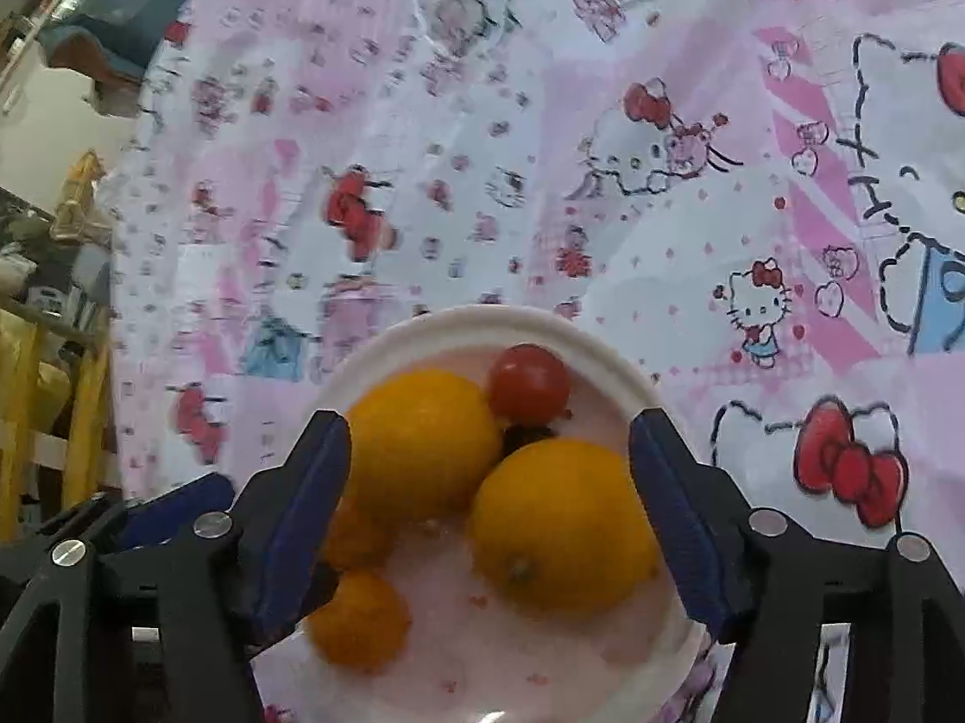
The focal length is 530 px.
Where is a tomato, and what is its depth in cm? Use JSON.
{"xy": [527, 384], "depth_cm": 18.5}
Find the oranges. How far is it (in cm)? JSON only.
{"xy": [560, 522], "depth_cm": 14.1}
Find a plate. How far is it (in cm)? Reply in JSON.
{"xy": [638, 392], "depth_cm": 17.5}
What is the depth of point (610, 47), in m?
0.250
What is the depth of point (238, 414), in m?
0.271
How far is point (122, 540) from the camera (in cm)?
15.9
